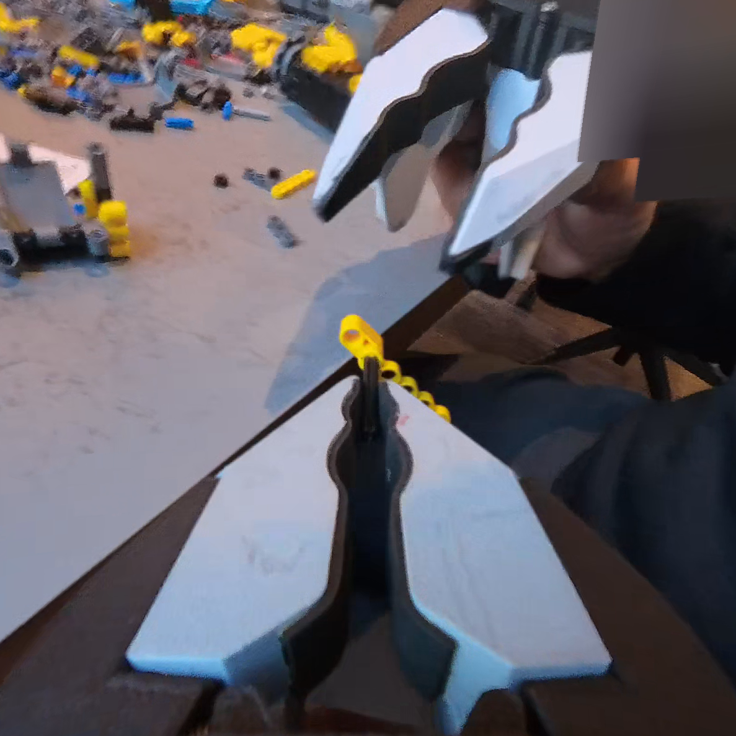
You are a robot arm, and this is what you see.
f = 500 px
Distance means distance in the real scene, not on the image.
**Next, the distance between the point at (x=288, y=621) and the point at (x=75, y=392).**
approximately 13 cm

**So how far away from us is the point at (x=288, y=621) in this picture?**
approximately 7 cm

**Is the point at (x=145, y=90) further away from the camera than the point at (x=396, y=79)? Write 1 for yes and 0 for no.**
1

**Which has the lower depth value, the point at (x=142, y=289) or the point at (x=288, y=93)?**
the point at (x=142, y=289)

**Estimate how far from the lens the point at (x=162, y=625) is.**
approximately 6 cm

